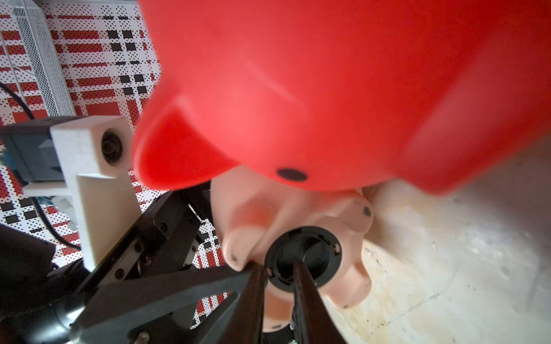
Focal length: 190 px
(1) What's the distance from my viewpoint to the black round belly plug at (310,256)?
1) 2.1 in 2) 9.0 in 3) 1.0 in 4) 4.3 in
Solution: 4
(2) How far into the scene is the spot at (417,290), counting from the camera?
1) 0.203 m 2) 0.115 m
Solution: 2
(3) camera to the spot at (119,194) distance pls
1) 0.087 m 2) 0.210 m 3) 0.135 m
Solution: 3
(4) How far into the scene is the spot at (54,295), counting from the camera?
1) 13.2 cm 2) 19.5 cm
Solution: 1
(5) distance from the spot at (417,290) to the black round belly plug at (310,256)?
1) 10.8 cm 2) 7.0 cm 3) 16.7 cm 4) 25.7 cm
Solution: 2
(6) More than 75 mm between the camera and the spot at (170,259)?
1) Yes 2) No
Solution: 1
